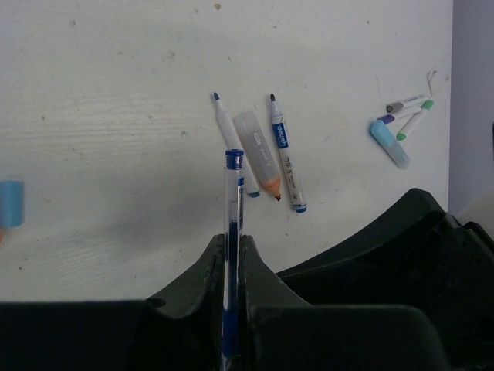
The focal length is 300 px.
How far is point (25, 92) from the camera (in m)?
0.202
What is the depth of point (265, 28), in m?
0.315
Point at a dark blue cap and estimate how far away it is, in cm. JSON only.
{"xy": [234, 156], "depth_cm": 13.2}
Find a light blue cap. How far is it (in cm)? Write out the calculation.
Location: (11, 188)
Edge pixels: (11, 181), (11, 227)
Span in the image = 227 − 181 = 46 px
Real span ≈ 3.1 cm
Distance = focal length × real span / span in the image = 300 × 3.1 / 46 = 20.2 cm
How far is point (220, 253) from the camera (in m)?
0.113
